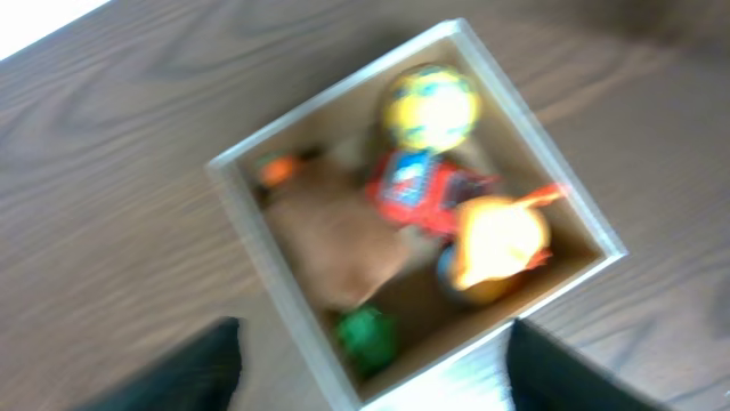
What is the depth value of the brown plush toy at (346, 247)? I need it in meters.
0.240 meters
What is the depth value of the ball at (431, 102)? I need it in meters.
0.256 meters
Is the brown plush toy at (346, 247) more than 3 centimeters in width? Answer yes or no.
Yes
